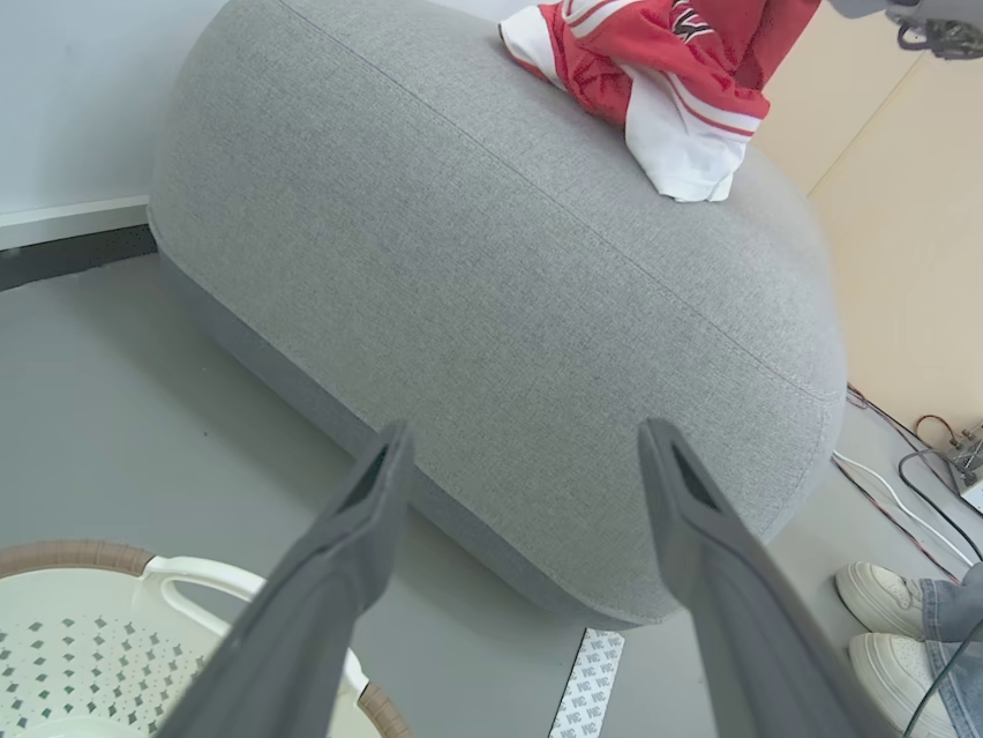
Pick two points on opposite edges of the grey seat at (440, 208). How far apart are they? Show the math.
True size: about 51.7 cm
Opposite edges: (212, 21), (796, 502)
Apparent size = sqrt((796 - 212)^2 + (502 - 21)^2) = 757 px
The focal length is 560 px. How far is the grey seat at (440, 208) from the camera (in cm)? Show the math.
Distance from the camera = focal length * true size / apparent size = 560 * 51.7 / 757 = 38.2 cm
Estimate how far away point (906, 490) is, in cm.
112.9
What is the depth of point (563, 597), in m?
0.425
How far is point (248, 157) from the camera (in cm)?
38.7
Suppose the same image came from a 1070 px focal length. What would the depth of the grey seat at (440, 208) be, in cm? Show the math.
Distance from the camera = focal length * true size / apparent size = 1070 * 51.7 / 757 = 73.1 cm
